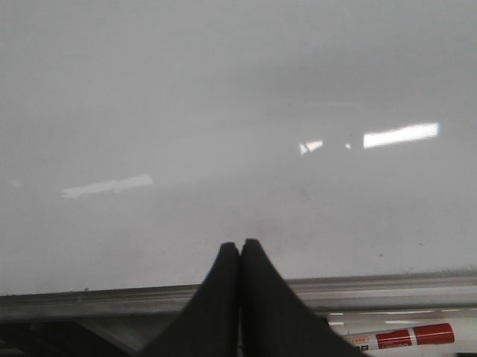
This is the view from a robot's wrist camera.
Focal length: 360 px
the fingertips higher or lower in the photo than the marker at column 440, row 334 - higher
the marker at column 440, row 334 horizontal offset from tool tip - right 17.8 cm
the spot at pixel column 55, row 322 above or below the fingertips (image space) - below
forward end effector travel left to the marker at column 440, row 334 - 15.3 cm
